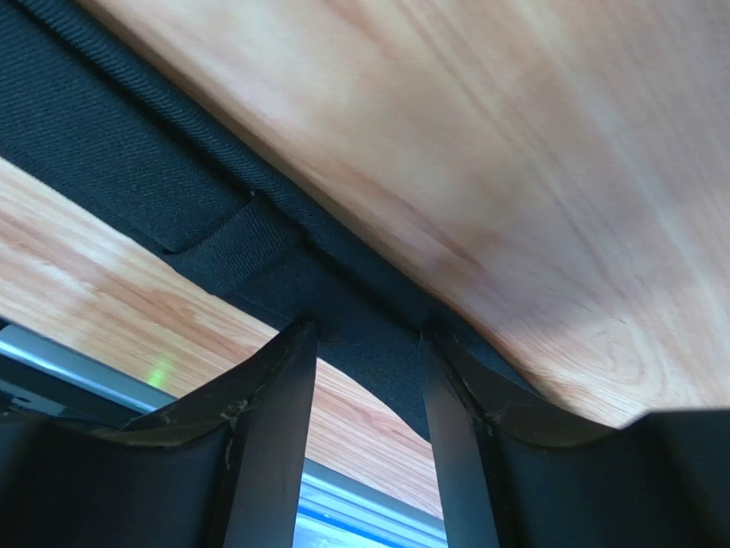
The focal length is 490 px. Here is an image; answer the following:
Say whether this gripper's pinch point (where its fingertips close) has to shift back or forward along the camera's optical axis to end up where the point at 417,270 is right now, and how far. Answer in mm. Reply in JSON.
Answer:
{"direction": "back", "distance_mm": 22}

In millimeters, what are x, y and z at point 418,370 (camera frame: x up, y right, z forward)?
(-31, 17, 159)

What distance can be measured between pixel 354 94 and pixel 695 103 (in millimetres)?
59

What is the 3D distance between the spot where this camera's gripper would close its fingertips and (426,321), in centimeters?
1.9

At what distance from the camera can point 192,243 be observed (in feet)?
0.412

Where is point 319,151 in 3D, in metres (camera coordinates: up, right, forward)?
(0.026, -0.009, 0.103)

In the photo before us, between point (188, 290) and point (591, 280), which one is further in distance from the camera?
point (188, 290)

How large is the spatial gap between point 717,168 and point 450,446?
7.4 centimetres

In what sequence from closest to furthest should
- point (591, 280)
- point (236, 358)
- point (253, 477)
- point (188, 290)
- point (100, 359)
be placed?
point (253, 477), point (591, 280), point (188, 290), point (236, 358), point (100, 359)

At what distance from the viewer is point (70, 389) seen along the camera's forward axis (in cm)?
23.3

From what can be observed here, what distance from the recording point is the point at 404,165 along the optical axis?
102 mm

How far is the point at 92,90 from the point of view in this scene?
3.80 inches

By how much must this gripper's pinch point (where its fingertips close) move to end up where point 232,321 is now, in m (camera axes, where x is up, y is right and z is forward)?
(0.001, -0.046, 0.015)

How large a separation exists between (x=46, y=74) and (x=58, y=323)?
0.403ft

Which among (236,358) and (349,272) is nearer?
(349,272)

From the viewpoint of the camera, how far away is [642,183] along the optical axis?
96 millimetres

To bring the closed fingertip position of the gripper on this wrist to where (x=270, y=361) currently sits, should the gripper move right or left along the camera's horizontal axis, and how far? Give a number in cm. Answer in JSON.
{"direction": "left", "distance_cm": 2.2}

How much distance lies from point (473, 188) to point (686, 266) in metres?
0.054

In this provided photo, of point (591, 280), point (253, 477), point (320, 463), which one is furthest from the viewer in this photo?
point (320, 463)

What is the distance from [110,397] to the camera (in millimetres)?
237

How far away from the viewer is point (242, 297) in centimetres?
14.3

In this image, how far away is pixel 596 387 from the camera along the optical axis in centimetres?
15.9

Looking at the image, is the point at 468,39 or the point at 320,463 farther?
the point at 320,463

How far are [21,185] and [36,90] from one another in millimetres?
41

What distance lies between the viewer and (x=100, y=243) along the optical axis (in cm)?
14.2

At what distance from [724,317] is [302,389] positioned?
108mm

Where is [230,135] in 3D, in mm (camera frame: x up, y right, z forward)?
(29, -28, 103)
